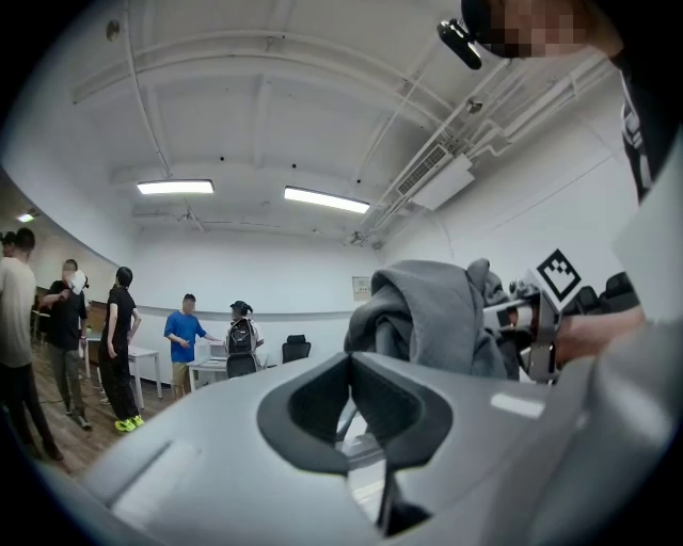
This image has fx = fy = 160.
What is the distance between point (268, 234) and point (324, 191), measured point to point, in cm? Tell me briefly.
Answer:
The 3D distance between point (268, 234) and point (324, 191) comes to 147.7 centimeters.
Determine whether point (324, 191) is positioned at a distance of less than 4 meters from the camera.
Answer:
yes
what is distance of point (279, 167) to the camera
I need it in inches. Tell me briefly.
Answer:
The estimated depth of point (279, 167) from the camera is 79.4 inches.
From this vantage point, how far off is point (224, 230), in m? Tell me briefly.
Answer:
In this image, the depth of point (224, 230) is roughly 2.749 meters.
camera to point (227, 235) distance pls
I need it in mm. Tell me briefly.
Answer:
The distance between the lens and point (227, 235) is 2755 millimeters.
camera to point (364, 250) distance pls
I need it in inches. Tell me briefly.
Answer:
Point (364, 250) is at a depth of 151.5 inches.
